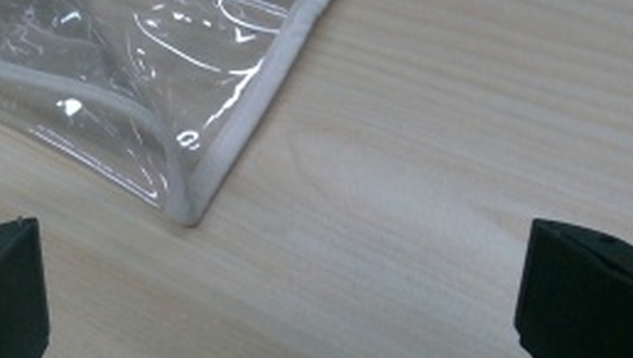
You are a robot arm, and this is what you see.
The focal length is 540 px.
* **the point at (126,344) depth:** 0.154 m
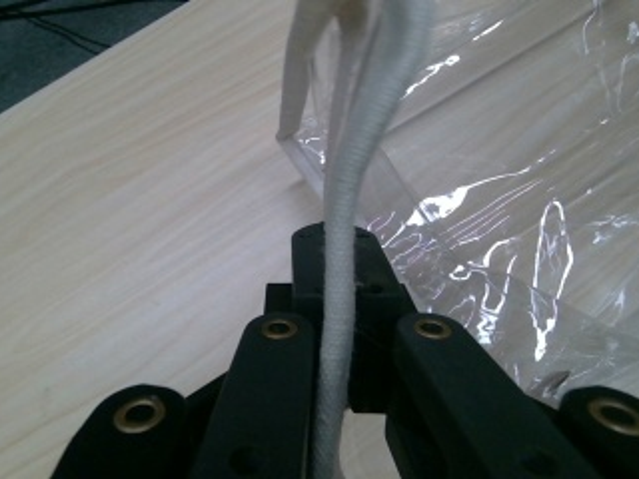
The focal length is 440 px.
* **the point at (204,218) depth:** 0.272 m
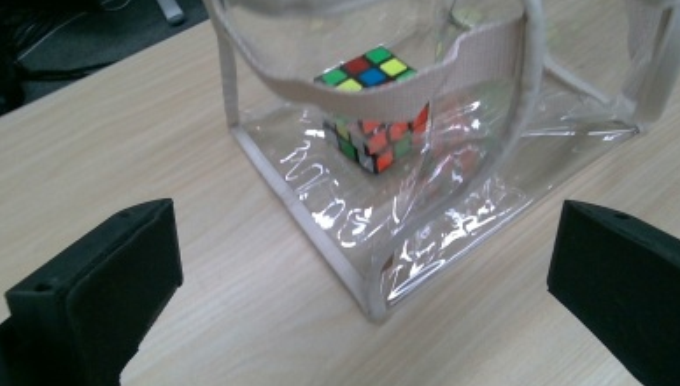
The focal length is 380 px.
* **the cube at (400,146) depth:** 0.287 m
